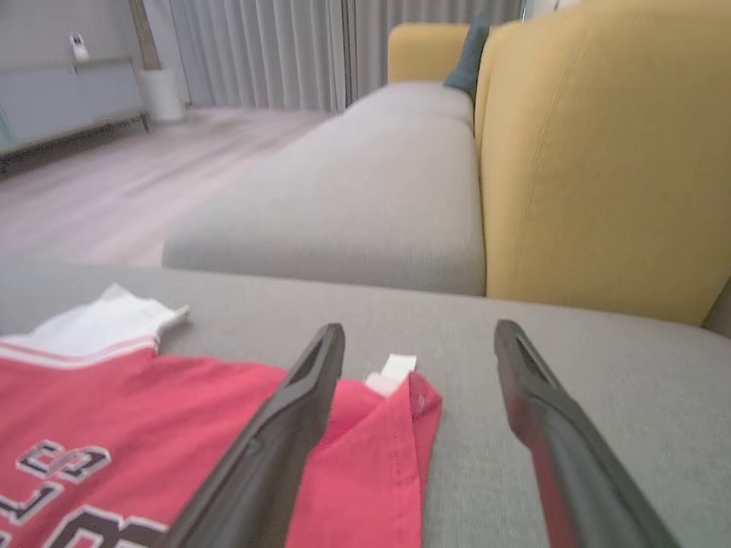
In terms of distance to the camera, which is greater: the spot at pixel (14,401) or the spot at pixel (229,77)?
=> The spot at pixel (229,77).
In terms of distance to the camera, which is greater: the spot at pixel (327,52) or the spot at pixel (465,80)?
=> The spot at pixel (327,52).
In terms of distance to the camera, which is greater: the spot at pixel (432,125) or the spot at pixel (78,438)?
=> The spot at pixel (432,125).
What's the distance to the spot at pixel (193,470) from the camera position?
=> Around 0.24 m.
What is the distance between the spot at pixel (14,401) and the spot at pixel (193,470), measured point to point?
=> Around 0.18 m.
